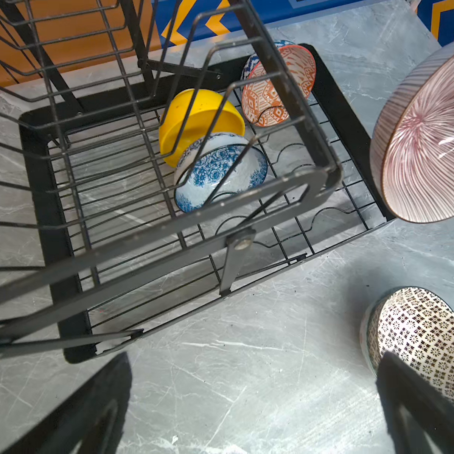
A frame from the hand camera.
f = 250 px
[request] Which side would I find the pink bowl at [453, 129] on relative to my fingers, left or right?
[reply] I'd say right.
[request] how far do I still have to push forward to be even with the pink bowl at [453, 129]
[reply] Estimated 148 mm.
